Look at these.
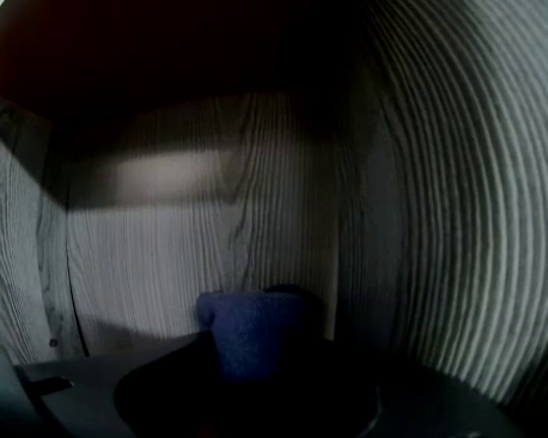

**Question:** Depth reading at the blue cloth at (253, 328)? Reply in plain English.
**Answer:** About 6.5 cm from the camera.

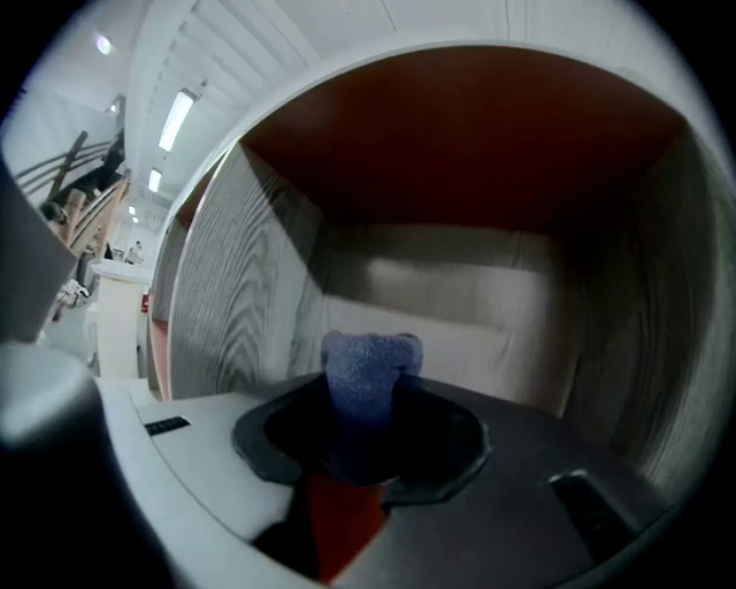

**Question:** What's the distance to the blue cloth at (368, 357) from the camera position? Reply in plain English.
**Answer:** The depth is 7.2 cm.

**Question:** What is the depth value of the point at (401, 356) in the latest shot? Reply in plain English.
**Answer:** I'd say 7.8 cm.

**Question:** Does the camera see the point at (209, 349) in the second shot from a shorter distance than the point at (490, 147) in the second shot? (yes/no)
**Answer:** No

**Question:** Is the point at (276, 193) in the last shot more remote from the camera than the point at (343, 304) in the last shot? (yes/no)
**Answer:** No

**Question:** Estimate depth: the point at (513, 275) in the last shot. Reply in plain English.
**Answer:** Depth: 12.1 cm.

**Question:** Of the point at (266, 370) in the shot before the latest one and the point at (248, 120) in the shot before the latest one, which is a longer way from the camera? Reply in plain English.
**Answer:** Looks like the point at (248, 120) in the shot before the latest one.

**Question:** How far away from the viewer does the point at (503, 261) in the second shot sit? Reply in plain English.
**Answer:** 12.6 cm, roughly.

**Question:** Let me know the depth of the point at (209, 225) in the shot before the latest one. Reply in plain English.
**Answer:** Maybe 12.4 cm.

